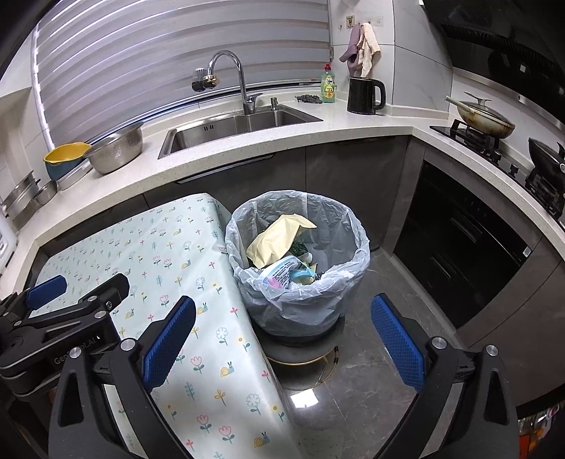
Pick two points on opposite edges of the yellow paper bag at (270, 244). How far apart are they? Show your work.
True size: about 13.2 cm
Endpoints: (252, 261), (303, 217)
Apparent size = sqrt((303 - 252)^2 + (261 - 217)^2) = 67 px
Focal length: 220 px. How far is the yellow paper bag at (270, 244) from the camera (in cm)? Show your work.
Depth = focal length * true size / apparent size = 220 * 13.2 / 67 = 43.3 cm
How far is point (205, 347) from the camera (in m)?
0.24
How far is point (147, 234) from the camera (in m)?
0.41
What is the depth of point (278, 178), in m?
0.67
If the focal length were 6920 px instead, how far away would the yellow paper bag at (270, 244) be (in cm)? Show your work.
Depth = focal length * true size / apparent size = 6920 * 13.2 / 67 = 1363.3 cm
